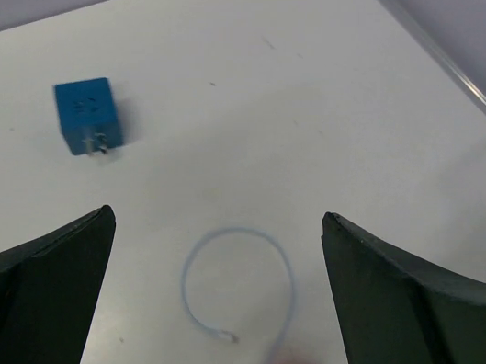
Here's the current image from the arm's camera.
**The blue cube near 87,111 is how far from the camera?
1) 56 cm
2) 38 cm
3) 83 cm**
2) 38 cm

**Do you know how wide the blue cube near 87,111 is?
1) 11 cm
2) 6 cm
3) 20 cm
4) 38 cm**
2) 6 cm

